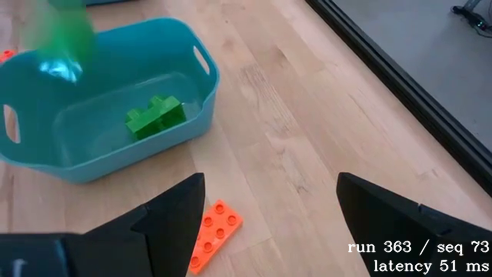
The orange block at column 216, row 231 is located 14.2cm from the end effector's fingertips.
